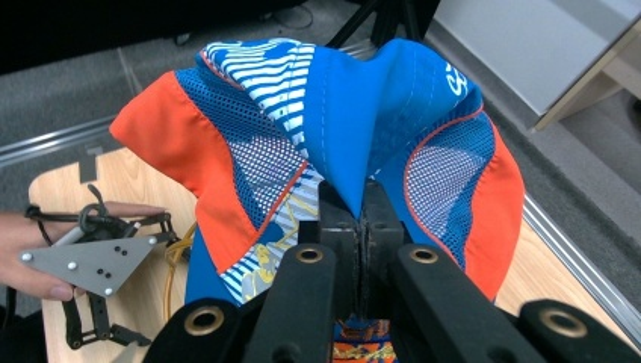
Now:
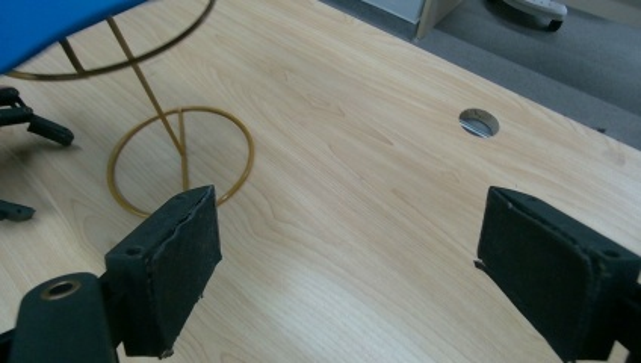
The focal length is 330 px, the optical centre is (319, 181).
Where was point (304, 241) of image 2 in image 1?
out of view
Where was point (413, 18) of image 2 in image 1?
[540, 110]
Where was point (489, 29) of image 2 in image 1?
[622, 143]
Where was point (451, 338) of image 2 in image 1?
out of view
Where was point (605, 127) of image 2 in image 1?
out of view
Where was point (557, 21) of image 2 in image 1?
out of view
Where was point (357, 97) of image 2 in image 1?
hidden
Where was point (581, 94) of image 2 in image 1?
out of view
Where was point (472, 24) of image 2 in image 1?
[604, 131]
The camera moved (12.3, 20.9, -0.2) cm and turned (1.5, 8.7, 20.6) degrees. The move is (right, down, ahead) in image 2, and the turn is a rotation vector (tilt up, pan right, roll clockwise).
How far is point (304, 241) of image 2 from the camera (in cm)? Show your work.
Match in image 1: out of view, so can't triangulate
Estimated depth ≈ 31.6 cm
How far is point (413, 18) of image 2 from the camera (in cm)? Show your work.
Match in image 1: (540, 110)
Lens distortion: small
With the camera's turn undone = (540, 110) rotated by (-1.5, -8.7, -20.6) degrees = (440, 65)
Parallax in y = 65 - 18 = 47 px
Pixels from centre = 65 - 181 = -116 px
Depth = (focal length × move down - pixels from centre × move ahead) / parallax = (330 × 20.9 - (-116) × (-0.2)) / 47 = (6897 - 23.2) / 47 = 6873.8 / 47 = 146.3 cm
